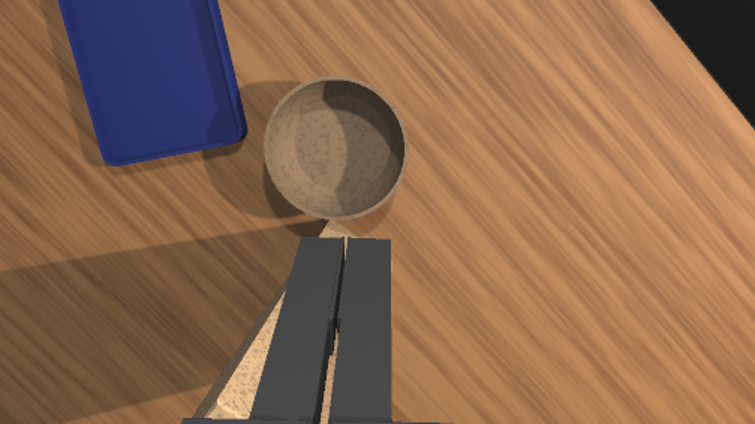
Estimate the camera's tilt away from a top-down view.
~14°
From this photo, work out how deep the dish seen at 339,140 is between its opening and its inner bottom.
~1.1 in
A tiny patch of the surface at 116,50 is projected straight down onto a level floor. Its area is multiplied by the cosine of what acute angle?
~0°
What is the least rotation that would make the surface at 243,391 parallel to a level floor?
~90°
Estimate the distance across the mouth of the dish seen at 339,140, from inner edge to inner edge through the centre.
~3.2 in
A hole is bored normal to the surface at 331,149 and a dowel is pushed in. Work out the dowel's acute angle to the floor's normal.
~0°
